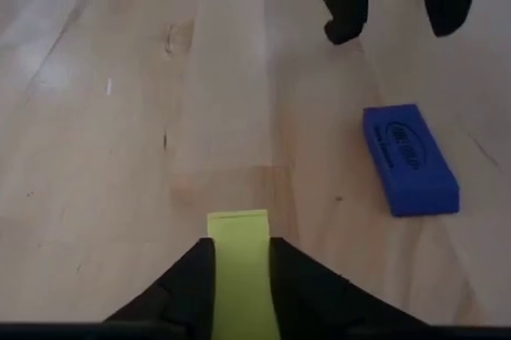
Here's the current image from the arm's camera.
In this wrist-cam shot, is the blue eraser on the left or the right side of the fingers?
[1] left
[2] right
[2] right

